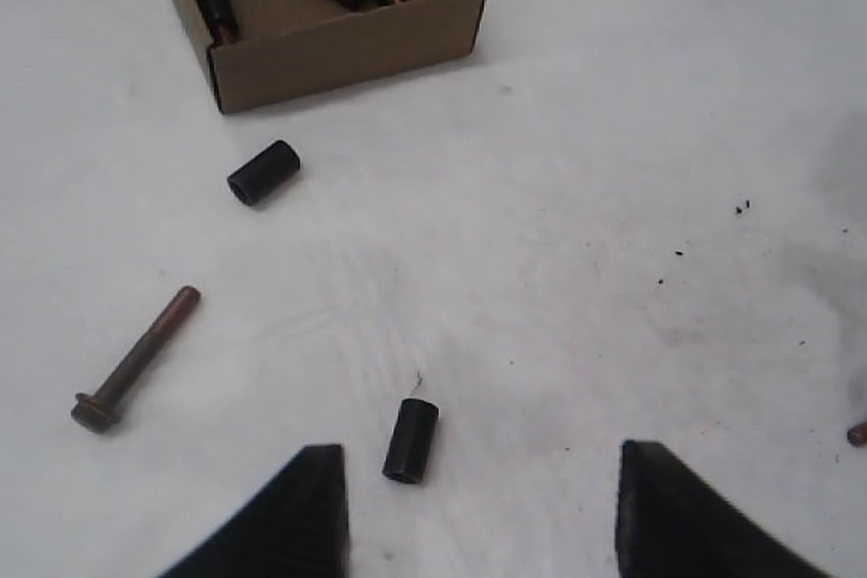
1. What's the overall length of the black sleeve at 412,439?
It's about 3.6cm long.
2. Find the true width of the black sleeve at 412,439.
Close to 1.8cm.
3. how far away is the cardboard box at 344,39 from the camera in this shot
It's roughly 38.0cm from the lens.
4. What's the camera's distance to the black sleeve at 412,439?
Estimated at 31.7cm.
